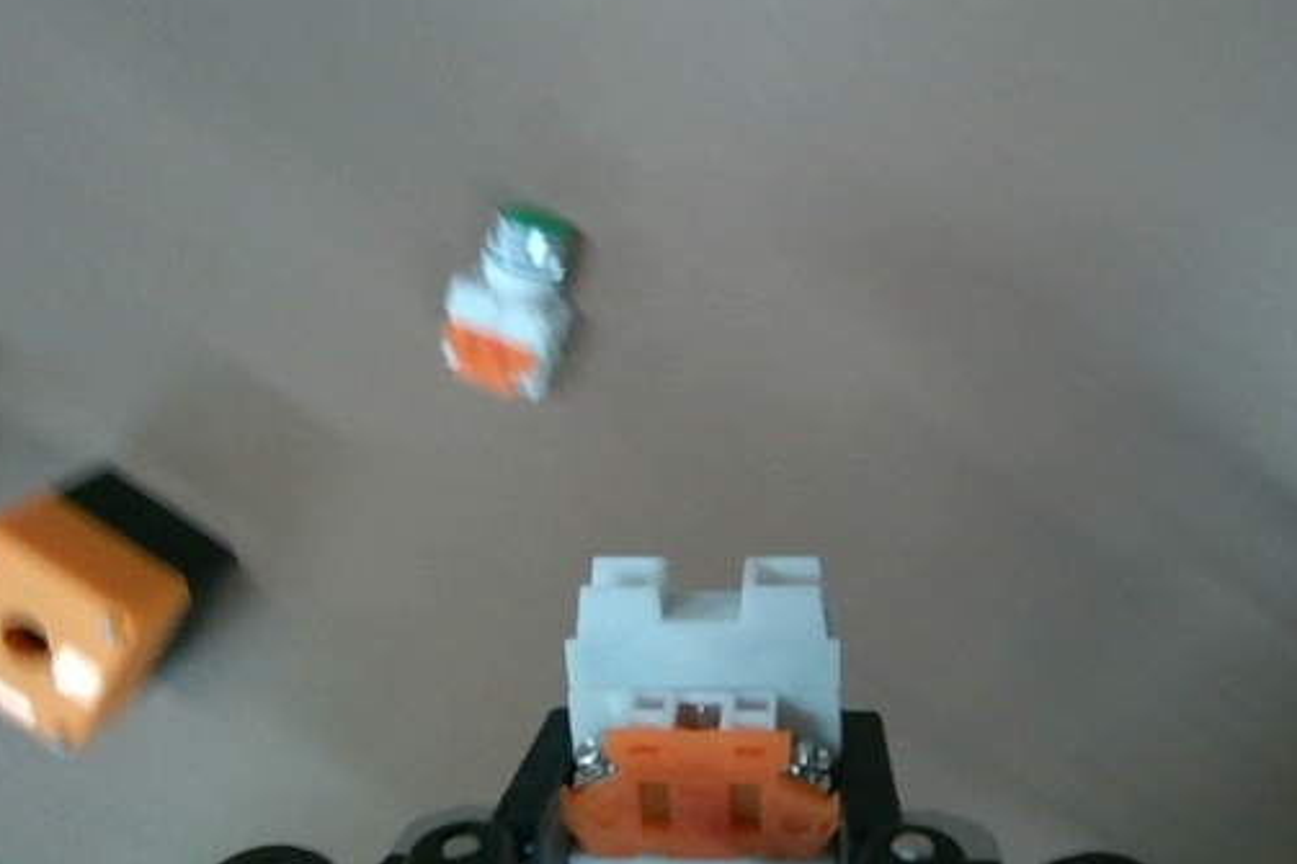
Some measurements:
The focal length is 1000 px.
How far off is the red button from whoever took this picture?
0.133 m
What's the real length of the green cap, longest dimension?
0.067 m
What's the actual width across the green cap?
0.045 m
How far apart, point to point, are the green cap located at column 514, row 303 and the red button located at column 702, row 671?
0.247 m
What's the camera's distance to the green cap?
0.353 m
